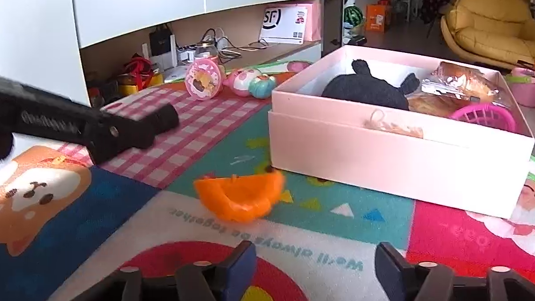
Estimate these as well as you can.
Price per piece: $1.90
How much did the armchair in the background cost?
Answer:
The photo can't show that.
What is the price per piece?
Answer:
$1.90
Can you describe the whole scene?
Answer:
A surface covered with a colorful cloth of cartoon animals and checks holds an orange object and a pale pink open box containing a dark item, packaged goods and a pink basket-like item. Black gripper parts show at the bottom edge, and a black arm-like object reaches in from the left. Behind are a cluttered shelf with cables and a tan armchair.
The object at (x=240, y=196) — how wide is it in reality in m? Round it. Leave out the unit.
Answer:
0.03
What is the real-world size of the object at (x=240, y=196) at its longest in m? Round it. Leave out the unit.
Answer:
0.06
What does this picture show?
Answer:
A bright orange object sits in front of a robot gripper on a colorful patterned cloth, with a pale pink box of items behind it.
